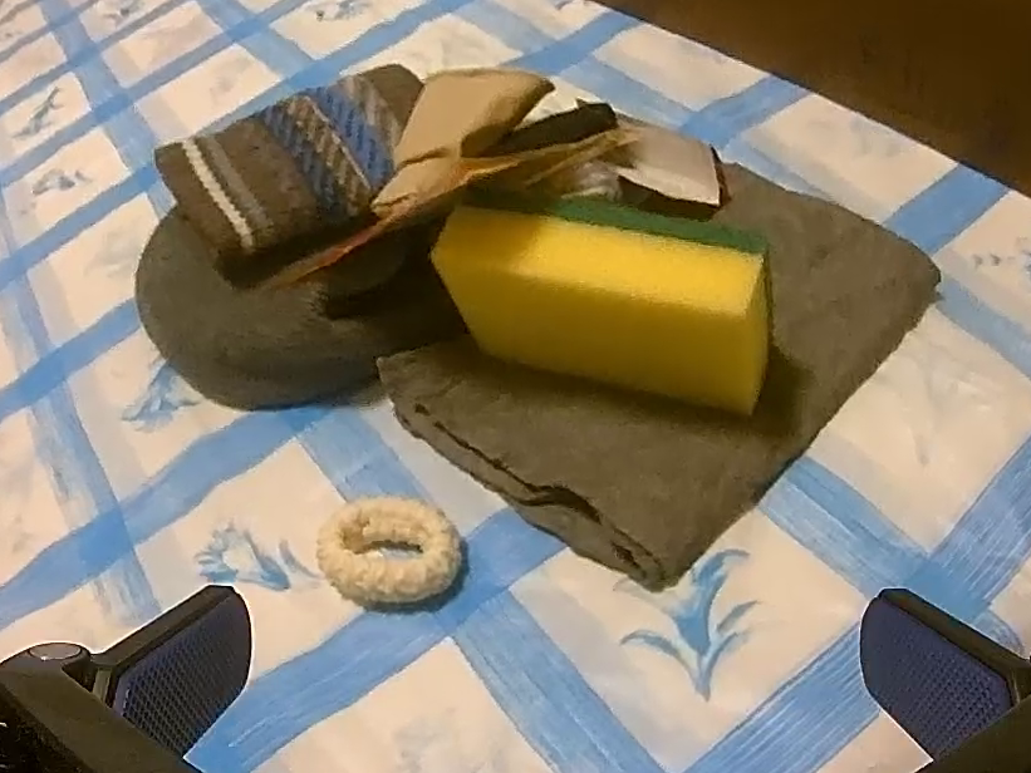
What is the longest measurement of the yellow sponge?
Approximately 11.7 cm.
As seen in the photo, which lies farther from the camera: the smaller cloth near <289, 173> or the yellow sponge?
The smaller cloth.
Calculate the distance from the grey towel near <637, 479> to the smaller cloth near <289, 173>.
Approximately 22.2 cm.
